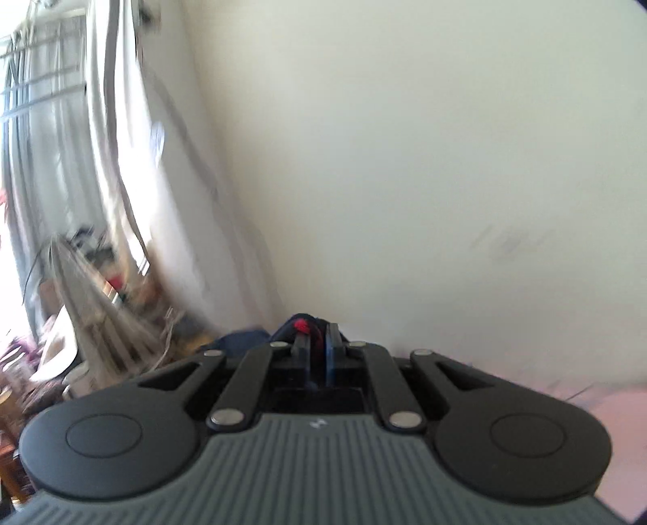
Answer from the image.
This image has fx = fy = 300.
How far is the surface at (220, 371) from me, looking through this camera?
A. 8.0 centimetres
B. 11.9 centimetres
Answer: A
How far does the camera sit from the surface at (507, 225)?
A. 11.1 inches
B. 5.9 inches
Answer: A
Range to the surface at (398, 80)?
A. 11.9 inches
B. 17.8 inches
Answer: A
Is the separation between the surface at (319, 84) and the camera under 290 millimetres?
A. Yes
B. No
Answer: B
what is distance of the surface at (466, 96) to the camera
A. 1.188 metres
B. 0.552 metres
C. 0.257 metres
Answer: C
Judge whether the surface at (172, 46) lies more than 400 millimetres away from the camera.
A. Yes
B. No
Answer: A
